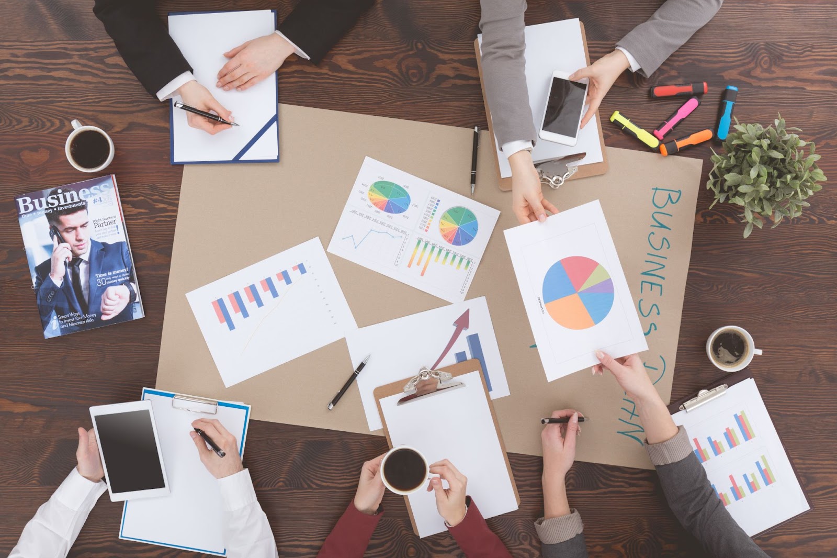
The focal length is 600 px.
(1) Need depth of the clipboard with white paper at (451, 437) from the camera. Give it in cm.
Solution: Roughly 122 cm
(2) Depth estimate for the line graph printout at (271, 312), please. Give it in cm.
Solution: Roughly 123 cm
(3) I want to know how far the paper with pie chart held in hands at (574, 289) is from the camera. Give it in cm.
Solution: Roughly 116 cm
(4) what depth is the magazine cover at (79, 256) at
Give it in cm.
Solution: Roughly 122 cm
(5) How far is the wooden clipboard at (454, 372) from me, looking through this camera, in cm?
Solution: Roughly 122 cm
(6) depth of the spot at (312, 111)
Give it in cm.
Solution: Roughly 124 cm
